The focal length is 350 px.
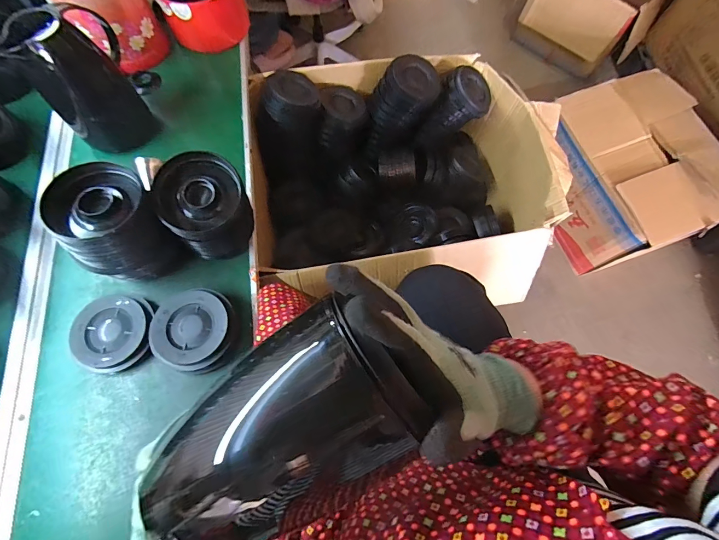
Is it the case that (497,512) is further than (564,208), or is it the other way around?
(564,208)

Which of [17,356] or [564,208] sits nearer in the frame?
[17,356]

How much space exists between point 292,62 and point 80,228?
150.2 cm

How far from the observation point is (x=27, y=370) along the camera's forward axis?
52.5 cm

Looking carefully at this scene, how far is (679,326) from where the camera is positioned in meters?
1.424

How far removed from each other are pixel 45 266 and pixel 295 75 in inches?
24.04

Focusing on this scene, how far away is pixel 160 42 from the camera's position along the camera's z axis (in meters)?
0.748

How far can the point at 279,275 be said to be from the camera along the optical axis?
62.5cm

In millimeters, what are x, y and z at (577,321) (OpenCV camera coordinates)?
(817, 194, 1298)

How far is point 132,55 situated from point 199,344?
0.620 metres

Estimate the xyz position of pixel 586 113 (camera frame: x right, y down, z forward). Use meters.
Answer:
(0.830, -0.570, 1.264)

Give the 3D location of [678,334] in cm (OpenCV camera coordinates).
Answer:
(130.8, 26.6, 142.1)

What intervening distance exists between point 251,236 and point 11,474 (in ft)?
1.537

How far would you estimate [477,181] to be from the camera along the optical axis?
0.904m

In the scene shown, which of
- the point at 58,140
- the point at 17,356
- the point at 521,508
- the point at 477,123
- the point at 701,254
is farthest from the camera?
the point at 701,254

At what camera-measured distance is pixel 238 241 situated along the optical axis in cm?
59.9

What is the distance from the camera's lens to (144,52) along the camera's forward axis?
28.33 inches

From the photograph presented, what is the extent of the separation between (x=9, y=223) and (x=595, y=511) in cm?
89.1

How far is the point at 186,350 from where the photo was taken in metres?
0.507

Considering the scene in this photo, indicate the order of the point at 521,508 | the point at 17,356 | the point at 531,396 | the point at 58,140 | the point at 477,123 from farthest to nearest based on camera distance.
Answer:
the point at 477,123, the point at 58,140, the point at 17,356, the point at 531,396, the point at 521,508

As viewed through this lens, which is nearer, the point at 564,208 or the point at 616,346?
the point at 564,208

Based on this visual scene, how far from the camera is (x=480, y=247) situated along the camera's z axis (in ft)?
2.213

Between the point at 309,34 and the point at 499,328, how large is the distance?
5.392 feet
